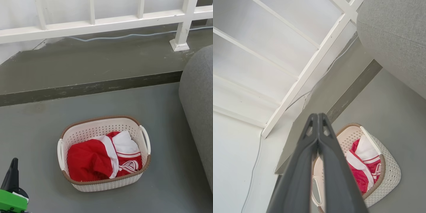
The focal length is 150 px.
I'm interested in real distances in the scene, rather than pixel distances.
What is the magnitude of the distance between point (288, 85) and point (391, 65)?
0.804 m

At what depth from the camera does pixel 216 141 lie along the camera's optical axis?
0.789 m

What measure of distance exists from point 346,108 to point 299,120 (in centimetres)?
38.3

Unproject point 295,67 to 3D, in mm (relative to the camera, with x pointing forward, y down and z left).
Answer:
(997, -276, 163)

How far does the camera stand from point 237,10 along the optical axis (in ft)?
2.456

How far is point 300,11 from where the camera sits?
0.824 metres

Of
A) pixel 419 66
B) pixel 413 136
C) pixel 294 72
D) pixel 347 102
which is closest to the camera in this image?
pixel 419 66

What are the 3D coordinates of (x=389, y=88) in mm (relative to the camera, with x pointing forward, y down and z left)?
(604, -75, -289)

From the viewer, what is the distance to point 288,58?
3.136 ft

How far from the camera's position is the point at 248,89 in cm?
76.5

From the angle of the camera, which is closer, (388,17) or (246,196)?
(388,17)

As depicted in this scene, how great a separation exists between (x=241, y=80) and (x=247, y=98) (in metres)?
0.126

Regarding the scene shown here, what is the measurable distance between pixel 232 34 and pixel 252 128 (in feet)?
1.895

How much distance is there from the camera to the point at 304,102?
44.85 inches

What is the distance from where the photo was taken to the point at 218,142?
31.22 inches

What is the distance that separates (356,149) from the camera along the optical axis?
560 mm

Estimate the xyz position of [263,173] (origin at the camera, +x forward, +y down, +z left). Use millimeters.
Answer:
(926, 434, 364)

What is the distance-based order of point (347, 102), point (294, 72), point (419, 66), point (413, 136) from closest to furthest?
point (419, 66), point (413, 136), point (347, 102), point (294, 72)

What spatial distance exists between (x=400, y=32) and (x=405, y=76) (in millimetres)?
95

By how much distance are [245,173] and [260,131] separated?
266 millimetres

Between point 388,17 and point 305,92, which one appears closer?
point 388,17

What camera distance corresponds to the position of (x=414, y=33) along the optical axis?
0.732ft

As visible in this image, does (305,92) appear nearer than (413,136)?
No
